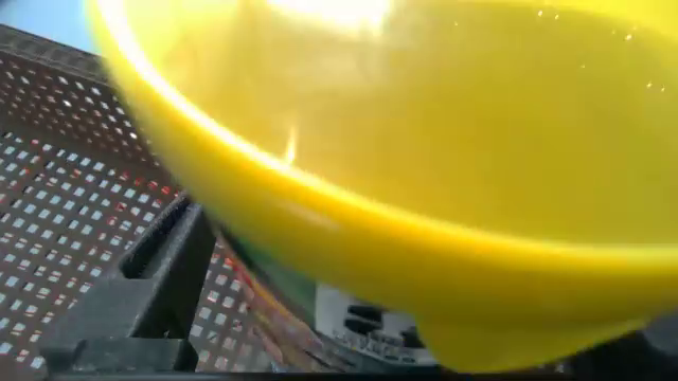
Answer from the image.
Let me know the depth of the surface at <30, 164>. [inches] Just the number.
9.7

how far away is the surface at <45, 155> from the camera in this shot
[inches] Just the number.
9.9

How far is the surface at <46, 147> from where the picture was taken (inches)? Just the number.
9.9

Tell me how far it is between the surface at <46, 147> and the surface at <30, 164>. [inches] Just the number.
0.6

